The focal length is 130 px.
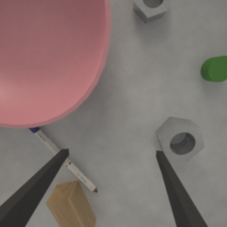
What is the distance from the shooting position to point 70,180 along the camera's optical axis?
0.170 m

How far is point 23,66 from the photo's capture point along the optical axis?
0.127 metres

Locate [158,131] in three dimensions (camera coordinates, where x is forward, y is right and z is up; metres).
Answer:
(0.134, 0.047, -0.019)

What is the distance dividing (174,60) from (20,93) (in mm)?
142

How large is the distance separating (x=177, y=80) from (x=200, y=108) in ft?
0.127

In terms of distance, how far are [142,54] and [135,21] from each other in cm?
2.6

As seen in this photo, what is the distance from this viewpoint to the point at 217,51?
0.110 meters

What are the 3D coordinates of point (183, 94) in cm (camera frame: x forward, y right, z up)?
(12.5, 7.0, 1.9)

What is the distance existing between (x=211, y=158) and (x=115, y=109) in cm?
12.6

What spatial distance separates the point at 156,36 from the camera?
112 millimetres

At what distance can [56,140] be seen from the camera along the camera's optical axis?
153 mm

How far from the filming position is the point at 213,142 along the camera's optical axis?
5.41 inches

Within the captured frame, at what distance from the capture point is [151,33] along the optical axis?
111mm

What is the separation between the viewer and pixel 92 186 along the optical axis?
0.163 meters
